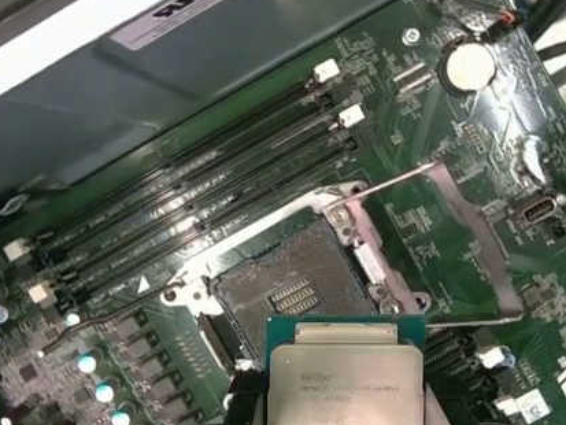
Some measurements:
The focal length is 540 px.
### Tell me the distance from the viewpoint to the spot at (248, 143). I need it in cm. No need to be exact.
24

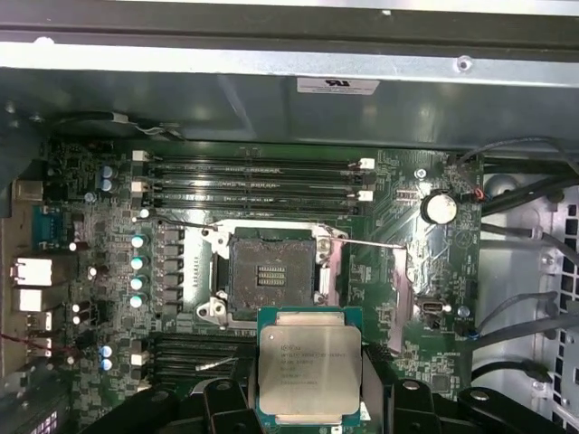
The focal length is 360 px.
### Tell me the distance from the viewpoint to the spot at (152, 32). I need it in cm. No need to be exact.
10

